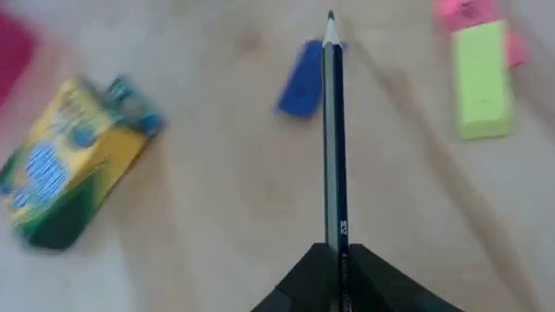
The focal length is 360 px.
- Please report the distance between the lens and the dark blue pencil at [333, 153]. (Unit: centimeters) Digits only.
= 10.8
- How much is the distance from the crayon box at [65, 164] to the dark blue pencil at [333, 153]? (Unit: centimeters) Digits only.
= 19.4
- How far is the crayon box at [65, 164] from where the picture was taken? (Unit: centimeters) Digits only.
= 21.9
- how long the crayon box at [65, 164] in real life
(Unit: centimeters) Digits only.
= 12.1
